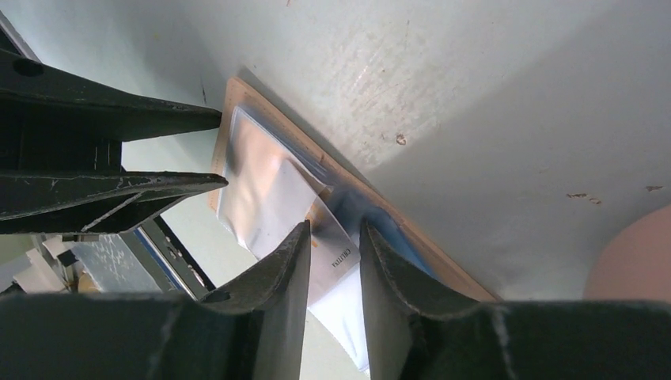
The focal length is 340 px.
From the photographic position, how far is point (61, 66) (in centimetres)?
28.2

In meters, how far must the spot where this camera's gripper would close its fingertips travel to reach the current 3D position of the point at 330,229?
0.01

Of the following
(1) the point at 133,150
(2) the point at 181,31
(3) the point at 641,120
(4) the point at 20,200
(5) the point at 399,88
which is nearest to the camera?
(3) the point at 641,120

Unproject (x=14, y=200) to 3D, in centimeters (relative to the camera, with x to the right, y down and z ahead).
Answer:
(-12.9, 0.4, 13.4)

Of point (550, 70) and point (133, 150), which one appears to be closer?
point (550, 70)

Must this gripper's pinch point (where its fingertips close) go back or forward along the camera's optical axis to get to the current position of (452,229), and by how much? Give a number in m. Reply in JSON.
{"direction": "back", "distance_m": 0.021}

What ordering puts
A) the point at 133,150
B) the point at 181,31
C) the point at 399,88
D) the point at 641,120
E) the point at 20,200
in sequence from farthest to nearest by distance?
the point at 133,150, the point at 181,31, the point at 20,200, the point at 399,88, the point at 641,120

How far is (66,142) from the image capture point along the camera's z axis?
0.574ft

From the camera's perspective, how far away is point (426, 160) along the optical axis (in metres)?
0.12

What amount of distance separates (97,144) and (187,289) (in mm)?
206

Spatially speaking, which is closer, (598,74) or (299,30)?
(598,74)

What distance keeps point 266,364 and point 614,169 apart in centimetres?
9.8

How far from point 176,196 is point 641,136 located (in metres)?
0.19

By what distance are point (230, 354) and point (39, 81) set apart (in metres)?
0.16

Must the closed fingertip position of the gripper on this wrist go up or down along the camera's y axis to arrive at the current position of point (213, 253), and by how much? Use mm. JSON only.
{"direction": "down", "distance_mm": 34}

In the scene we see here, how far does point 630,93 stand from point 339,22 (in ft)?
0.28

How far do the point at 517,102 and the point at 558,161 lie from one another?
0.02 meters

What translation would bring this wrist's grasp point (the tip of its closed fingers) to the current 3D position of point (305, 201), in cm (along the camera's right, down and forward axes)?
(-1.4, -1.2, 1.1)

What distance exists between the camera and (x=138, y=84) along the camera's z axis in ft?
0.72

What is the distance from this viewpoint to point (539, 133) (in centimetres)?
9.6

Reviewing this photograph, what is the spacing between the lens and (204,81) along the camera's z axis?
177mm

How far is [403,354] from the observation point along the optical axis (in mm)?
63

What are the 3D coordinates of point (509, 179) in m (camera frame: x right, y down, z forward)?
(0.054, -0.003, 0.107)

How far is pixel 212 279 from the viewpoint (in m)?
0.30

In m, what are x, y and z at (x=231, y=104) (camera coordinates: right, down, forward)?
(-0.053, -0.043, 0.170)

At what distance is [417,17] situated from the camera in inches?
3.99

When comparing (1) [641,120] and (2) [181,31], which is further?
(2) [181,31]
